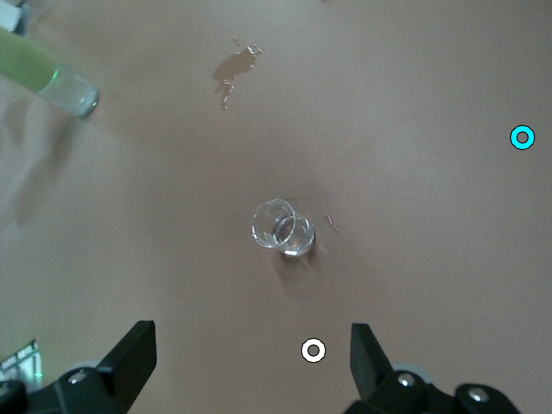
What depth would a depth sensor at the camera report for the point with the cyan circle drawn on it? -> About 0.303m
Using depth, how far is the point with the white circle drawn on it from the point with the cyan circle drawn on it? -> About 0.280m
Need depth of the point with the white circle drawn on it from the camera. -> About 0.328m
